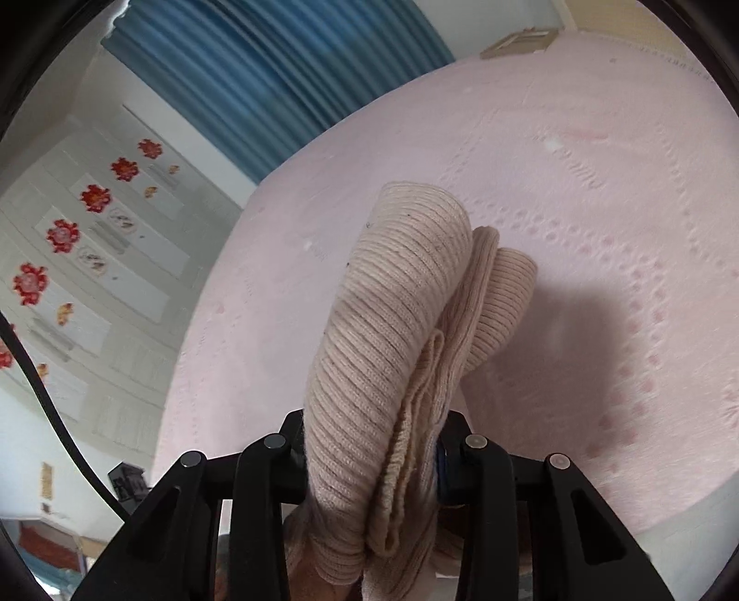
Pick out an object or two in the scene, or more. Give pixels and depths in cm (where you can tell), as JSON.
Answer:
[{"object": "cover", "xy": [577, 185], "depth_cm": 29.6}, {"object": "folded garment", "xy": [397, 333]}]

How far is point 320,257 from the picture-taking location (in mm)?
565

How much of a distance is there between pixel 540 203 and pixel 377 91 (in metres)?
1.92

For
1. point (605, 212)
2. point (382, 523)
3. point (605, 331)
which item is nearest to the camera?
point (382, 523)

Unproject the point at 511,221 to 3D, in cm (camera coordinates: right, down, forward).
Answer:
(18.3, -12.4, 33.6)

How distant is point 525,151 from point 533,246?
0.765 ft

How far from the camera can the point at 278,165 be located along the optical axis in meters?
2.06

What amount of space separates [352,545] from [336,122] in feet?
7.44

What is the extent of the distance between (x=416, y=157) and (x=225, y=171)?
2.32 m

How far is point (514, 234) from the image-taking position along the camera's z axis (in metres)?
0.33

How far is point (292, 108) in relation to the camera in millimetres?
1668

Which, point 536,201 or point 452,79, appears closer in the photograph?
point 536,201

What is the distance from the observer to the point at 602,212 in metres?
0.26

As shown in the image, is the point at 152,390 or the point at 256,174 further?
the point at 256,174

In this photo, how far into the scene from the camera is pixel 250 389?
478 mm

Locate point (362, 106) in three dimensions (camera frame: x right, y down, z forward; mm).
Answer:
(-89, -1510, 1671)

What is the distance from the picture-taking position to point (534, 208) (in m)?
0.32

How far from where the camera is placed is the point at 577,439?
0.18 metres
